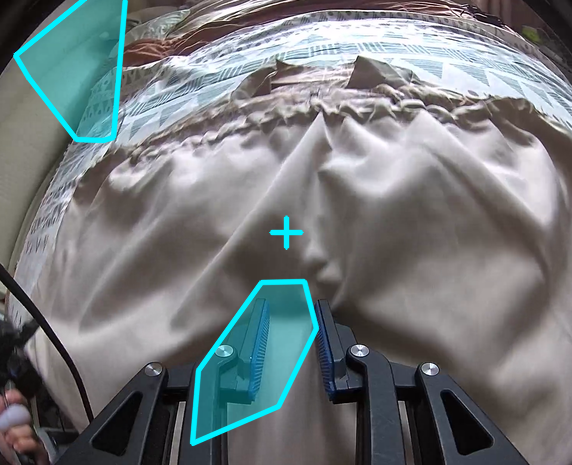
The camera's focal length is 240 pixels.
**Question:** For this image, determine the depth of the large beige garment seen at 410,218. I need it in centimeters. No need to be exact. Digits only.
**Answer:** 11

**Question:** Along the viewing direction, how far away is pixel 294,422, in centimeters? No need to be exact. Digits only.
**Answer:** 9

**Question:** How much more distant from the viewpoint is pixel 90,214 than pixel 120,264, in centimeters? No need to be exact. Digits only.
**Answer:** 5

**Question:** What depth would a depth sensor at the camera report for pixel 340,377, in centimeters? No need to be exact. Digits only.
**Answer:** 7

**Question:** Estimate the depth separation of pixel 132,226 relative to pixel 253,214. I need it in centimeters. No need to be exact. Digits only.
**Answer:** 4

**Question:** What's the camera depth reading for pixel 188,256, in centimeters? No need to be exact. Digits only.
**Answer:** 14

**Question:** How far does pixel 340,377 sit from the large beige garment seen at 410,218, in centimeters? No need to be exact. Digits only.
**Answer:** 8

